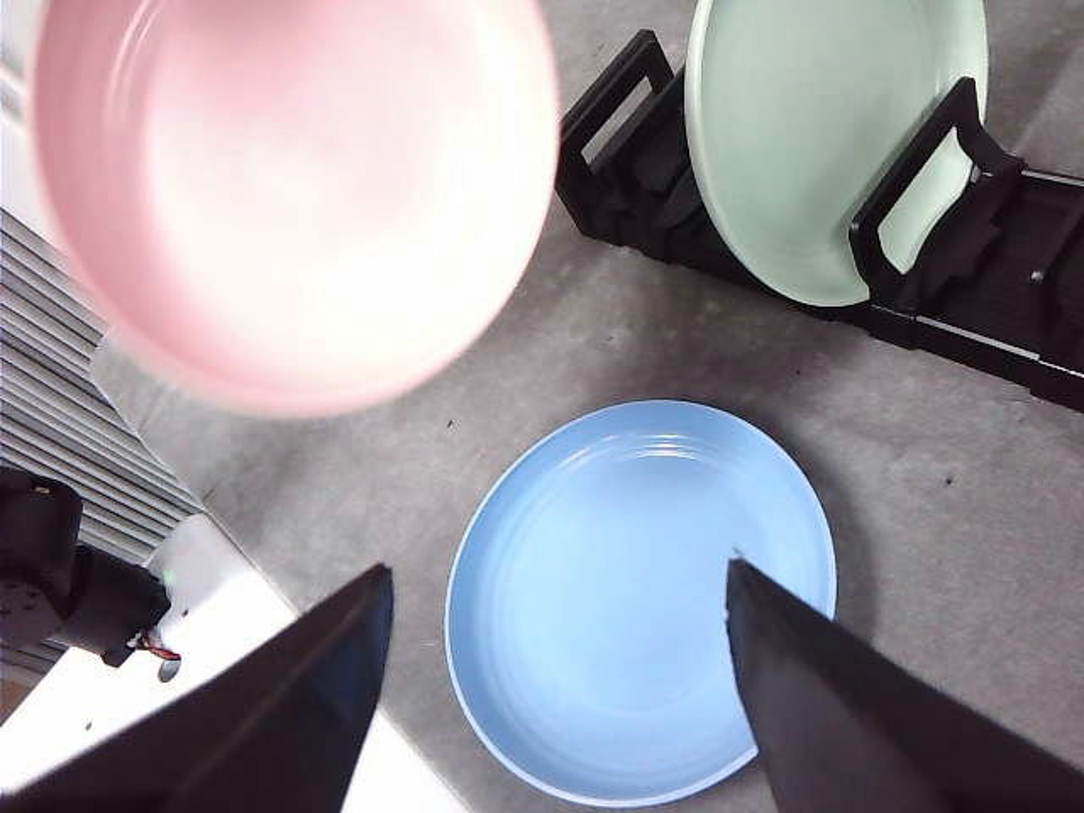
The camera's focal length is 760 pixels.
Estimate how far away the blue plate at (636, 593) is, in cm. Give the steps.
Physical span: about 19.5 cm
Opposite edges: (530, 783), (736, 419)
Apparent span = sqrt((736 - 530)^2 + (783 - 419)^2) = 418 px
Distance from the camera = focal length * physical span / apparent span = 760 * 19.5 / 418 = 35.5 cm
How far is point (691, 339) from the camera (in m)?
0.461
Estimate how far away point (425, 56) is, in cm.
29.2
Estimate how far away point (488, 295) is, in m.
0.286
